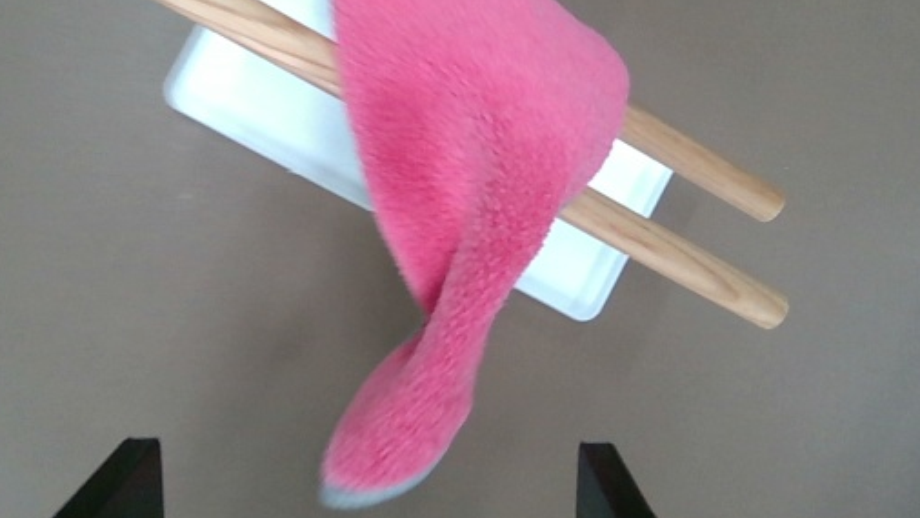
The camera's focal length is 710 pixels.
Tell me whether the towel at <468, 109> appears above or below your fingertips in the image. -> Above.
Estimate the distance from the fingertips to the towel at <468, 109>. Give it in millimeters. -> Roughly 97 millimeters.
